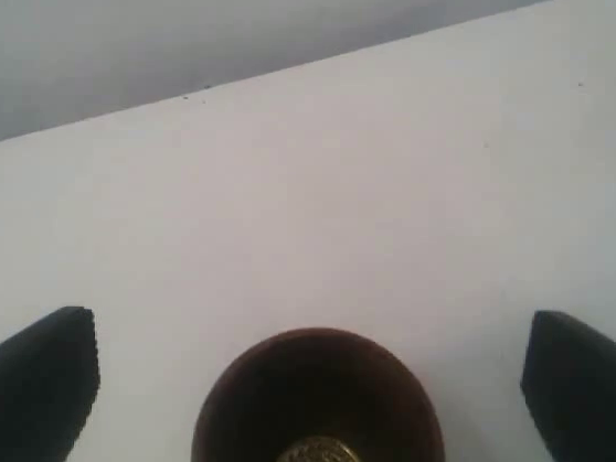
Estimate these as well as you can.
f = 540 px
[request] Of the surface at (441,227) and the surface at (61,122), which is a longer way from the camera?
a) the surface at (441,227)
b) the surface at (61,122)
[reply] b)
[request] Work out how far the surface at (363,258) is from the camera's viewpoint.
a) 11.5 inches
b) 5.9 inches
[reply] a)
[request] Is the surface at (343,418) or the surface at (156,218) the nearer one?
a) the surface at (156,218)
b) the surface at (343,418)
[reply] b)
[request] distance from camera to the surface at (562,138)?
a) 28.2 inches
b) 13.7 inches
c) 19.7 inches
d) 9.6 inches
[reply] b)
